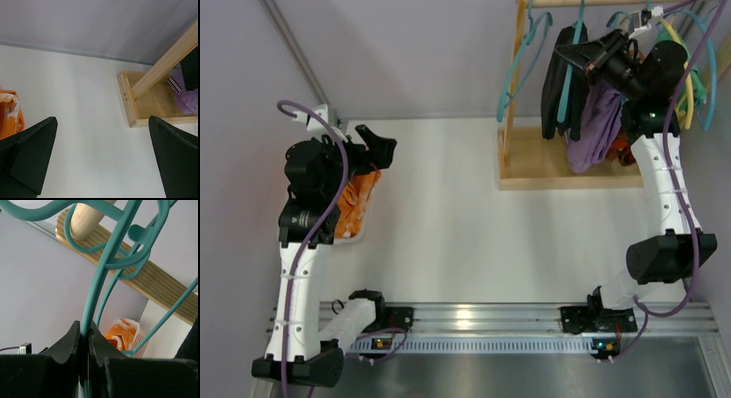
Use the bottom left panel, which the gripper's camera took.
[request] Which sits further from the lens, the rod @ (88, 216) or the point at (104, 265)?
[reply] the rod @ (88, 216)
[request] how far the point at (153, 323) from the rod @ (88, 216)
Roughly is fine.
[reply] ~78 centimetres
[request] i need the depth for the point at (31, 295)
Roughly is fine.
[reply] ~83 centimetres
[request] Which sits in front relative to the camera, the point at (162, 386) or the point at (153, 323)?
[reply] the point at (162, 386)
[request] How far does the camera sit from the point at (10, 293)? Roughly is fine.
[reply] ~79 centimetres
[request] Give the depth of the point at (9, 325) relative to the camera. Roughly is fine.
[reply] ~80 centimetres
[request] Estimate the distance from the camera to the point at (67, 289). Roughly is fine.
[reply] ~89 centimetres
